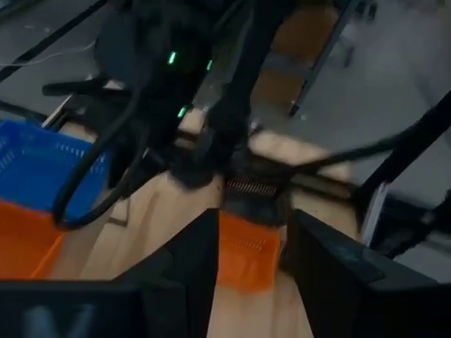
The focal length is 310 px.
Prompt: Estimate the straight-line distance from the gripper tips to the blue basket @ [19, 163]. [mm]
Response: The blue basket @ [19, 163] lies roughly 431 millimetres from the fingertips.

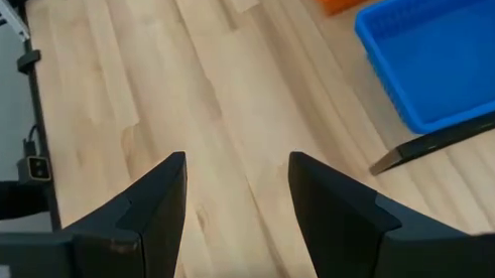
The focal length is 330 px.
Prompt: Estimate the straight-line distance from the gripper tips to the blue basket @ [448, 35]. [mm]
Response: The blue basket @ [448, 35] lies roughly 311 millimetres from the fingertips.

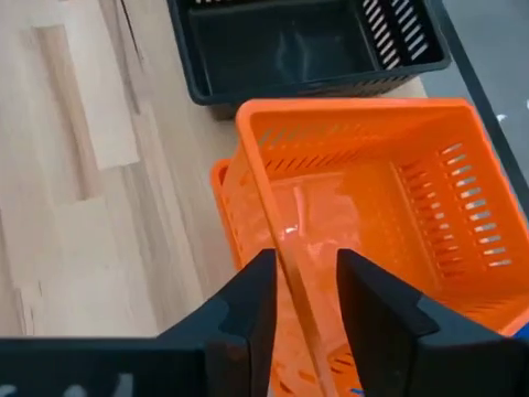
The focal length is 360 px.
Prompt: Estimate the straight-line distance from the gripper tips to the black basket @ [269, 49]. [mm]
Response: The black basket @ [269, 49] lies roughly 380 millimetres from the fingertips.

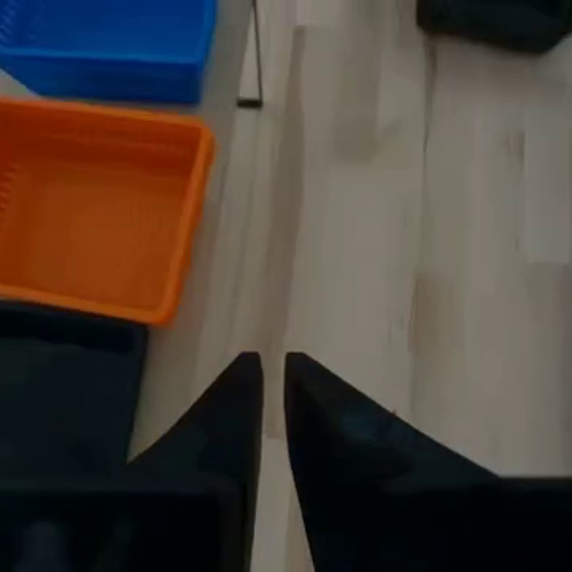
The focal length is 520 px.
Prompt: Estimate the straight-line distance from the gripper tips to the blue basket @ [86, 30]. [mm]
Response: The blue basket @ [86, 30] lies roughly 358 millimetres from the fingertips.

